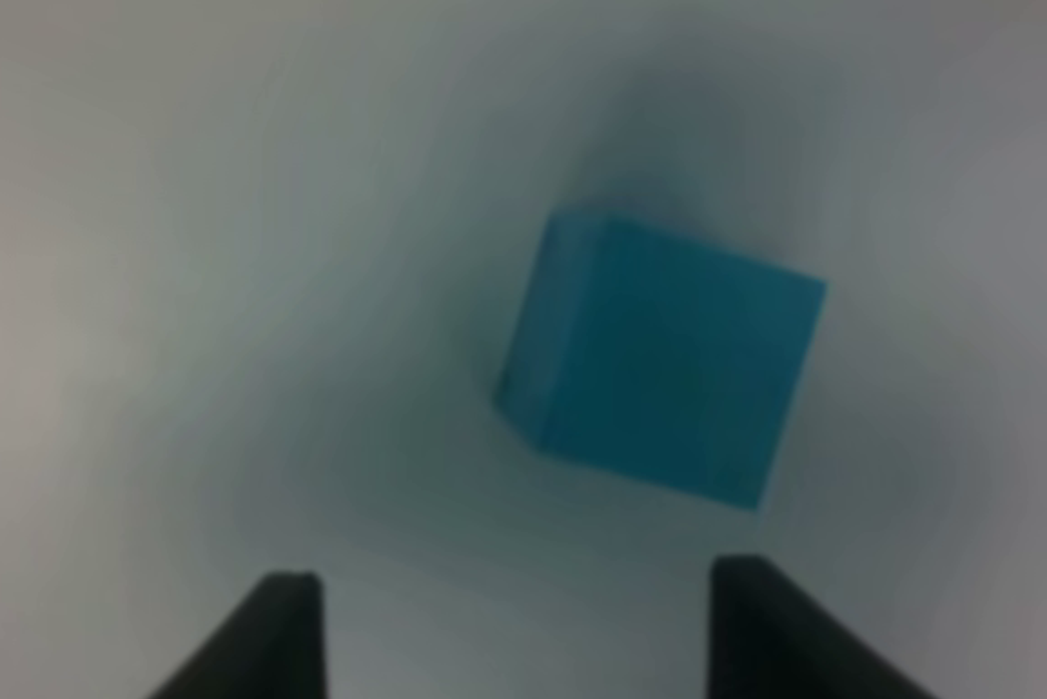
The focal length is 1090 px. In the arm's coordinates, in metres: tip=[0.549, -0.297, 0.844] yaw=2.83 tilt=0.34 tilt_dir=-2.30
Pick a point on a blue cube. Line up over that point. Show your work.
Blue cube: pixel (663, 382)
Going straight down, the gripper lands at: (416, 467)
Offset right in the picture ≈ 0.037 m
Offset up in the picture ≈ 0.020 m
Picture right, in the arm's axes = (cos(yaw), sin(yaw)) = (cos(2.83), sin(2.83)) = (-0.952, 0.307)
Picture up, in the arm's axes = (-sin(yaw), cos(yaw)) = (-0.307, -0.952)
Move = offset right × picture right + offset up × picture up = 0.037 × (-0.952, 0.307) + 0.020 × (-0.307, -0.952) = (-0.041, -0.008) m
Target = tip + move = (0.549, -0.297) + (-0.041, -0.008) = (0.508, -0.305) m
Distance to move = √((-0.041)² + (-0.008)²) = 0.042 m
Lined up already (within 0.02 m)? 0.042 ≥ 0.02, so no
